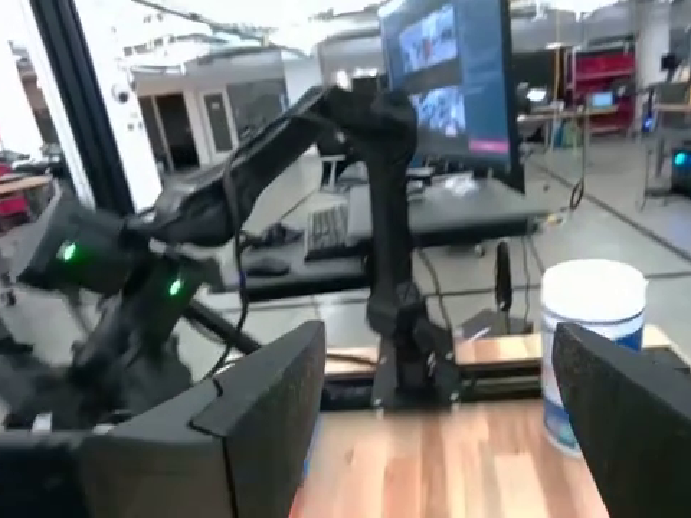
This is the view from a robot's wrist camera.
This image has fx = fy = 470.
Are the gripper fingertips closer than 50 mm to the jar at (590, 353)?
Yes.
